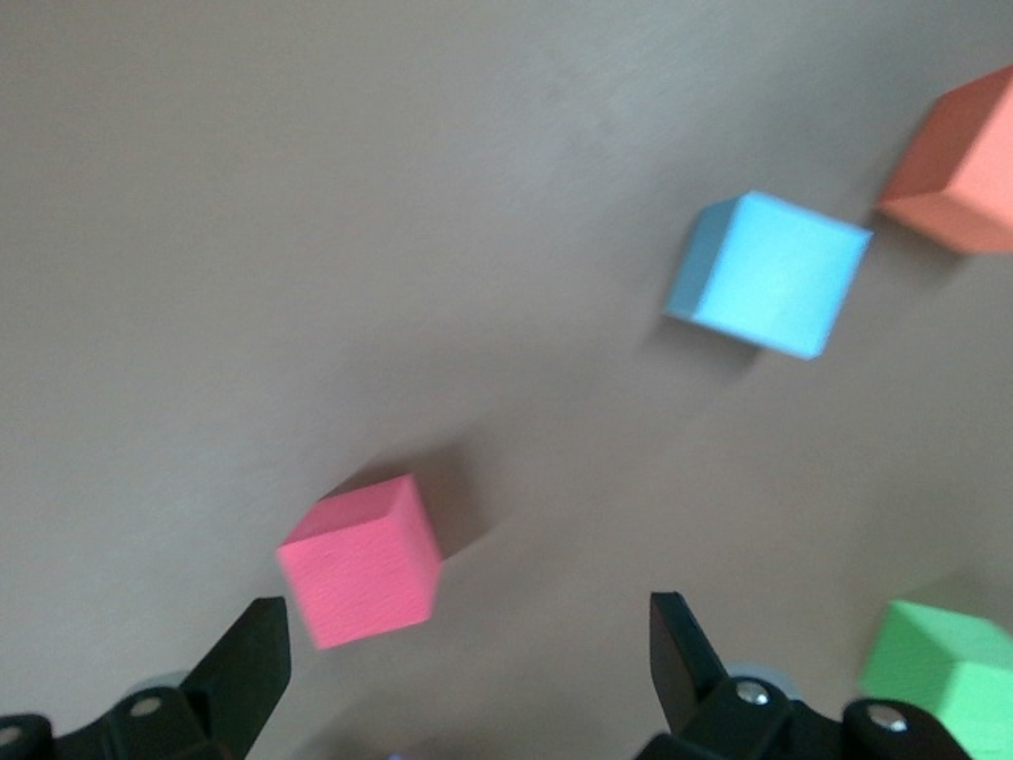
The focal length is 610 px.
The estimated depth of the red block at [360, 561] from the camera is 0.30 metres.
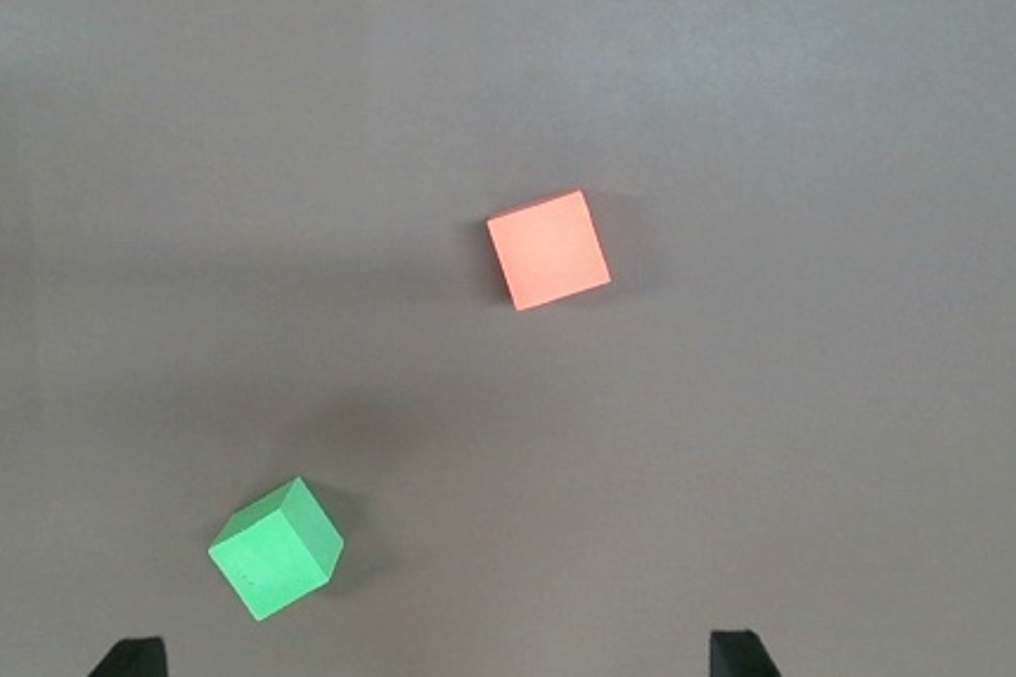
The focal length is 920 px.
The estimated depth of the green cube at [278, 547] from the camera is 0.61 metres.
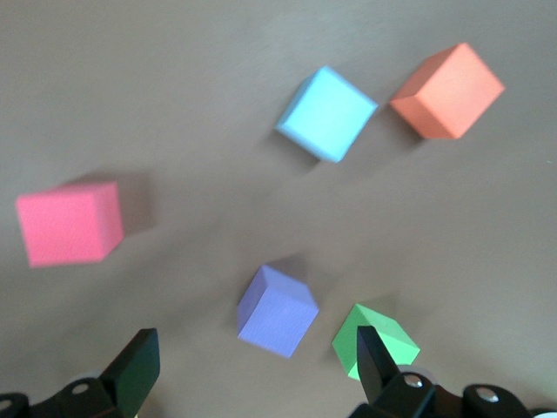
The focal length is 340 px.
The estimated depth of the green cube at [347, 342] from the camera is 0.39 metres.
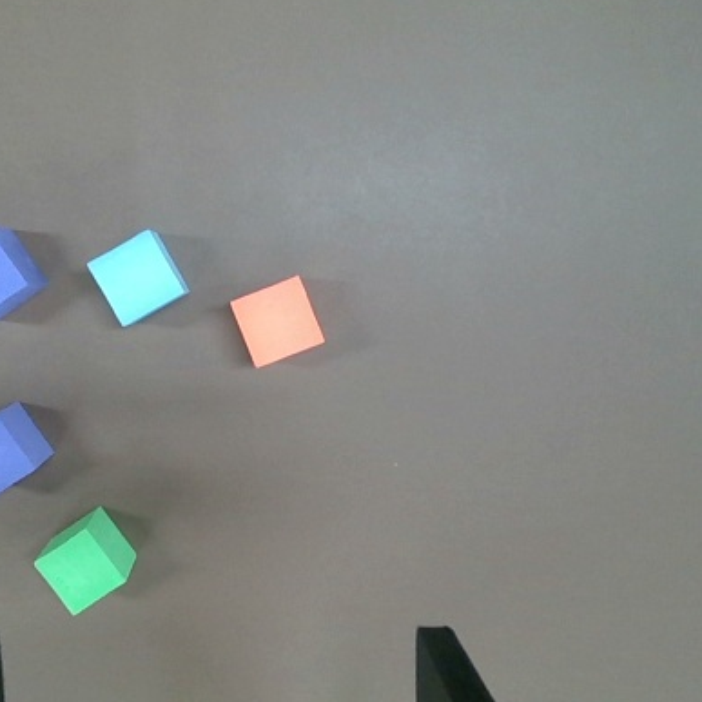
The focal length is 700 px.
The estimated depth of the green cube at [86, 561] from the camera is 0.62 metres.
